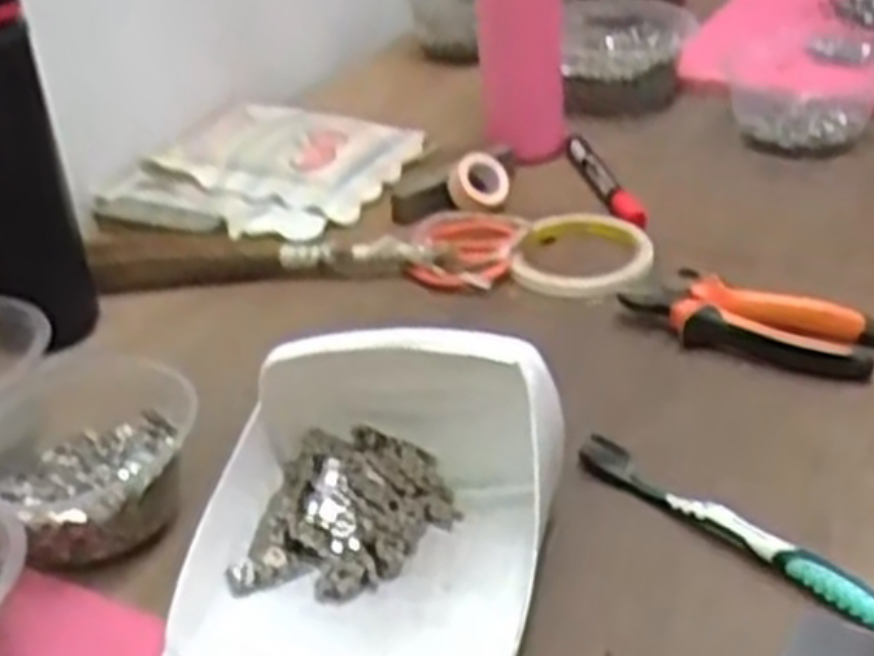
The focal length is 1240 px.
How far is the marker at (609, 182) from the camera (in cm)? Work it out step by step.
Opposite edges: (566, 139), (643, 228)
Real span parallel to the image plane ≈ 8.7 cm
Span in the image = √((643 − 566)² + (228 − 139)²) = 118 px
Distance = focal length × real span ÷ span in the image = 1240 × 8.7 ÷ 118 = 91.4 cm
